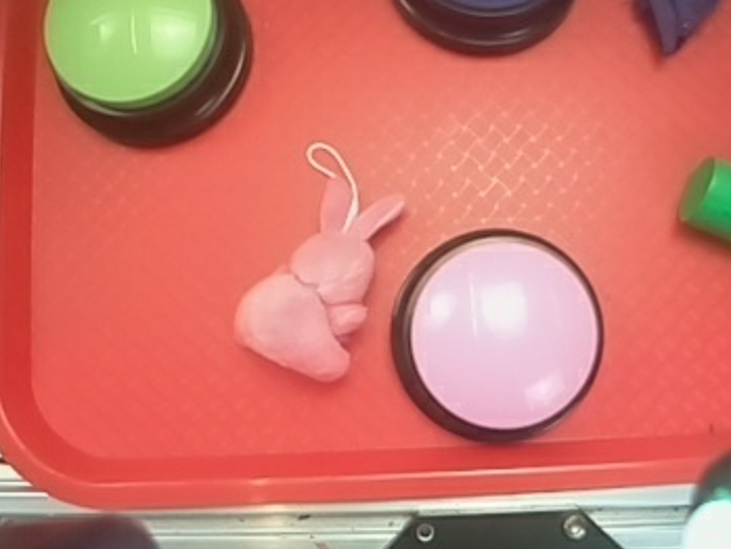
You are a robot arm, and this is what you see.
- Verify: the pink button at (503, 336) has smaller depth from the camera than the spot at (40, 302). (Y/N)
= Y
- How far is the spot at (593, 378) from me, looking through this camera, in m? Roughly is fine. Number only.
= 0.27
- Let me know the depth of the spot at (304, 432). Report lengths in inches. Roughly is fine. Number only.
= 12
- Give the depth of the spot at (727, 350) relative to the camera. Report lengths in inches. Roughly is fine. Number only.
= 11
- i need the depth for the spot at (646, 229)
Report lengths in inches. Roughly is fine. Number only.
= 12
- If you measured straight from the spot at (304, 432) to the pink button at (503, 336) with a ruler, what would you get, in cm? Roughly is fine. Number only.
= 10
